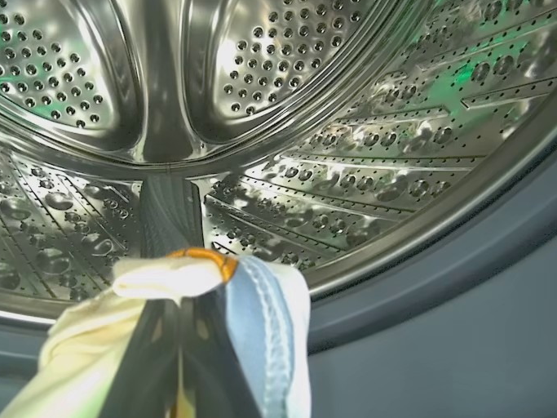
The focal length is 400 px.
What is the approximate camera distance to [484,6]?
0.312 metres

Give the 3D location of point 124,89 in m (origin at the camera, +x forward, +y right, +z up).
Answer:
(0.374, -0.149, 0.117)

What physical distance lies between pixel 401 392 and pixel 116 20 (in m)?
0.336

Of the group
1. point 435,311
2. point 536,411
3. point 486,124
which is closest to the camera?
point 536,411

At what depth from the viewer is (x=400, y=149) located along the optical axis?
1.127ft

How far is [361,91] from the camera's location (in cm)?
40.1

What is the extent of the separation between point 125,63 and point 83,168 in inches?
4.70

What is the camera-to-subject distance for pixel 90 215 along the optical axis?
0.357 m

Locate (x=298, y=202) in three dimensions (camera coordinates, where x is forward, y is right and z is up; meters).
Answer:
(0.375, 0.017, 0.005)

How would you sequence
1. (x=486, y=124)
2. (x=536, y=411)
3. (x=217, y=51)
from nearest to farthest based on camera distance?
(x=536, y=411), (x=486, y=124), (x=217, y=51)

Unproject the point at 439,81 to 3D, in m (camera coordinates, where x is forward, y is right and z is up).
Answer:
(0.336, 0.118, 0.096)

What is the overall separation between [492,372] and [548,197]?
0.195 ft

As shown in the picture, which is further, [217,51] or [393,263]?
[217,51]

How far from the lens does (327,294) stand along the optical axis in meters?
0.190

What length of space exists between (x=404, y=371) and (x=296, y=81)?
12.84 inches

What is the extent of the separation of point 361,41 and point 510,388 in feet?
1.109

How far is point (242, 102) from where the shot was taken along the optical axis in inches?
16.48

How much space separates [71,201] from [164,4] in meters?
0.195

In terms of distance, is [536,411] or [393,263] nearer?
[536,411]

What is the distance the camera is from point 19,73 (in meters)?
0.351

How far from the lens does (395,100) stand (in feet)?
1.201

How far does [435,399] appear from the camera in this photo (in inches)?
5.61

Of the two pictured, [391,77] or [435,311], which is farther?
[391,77]
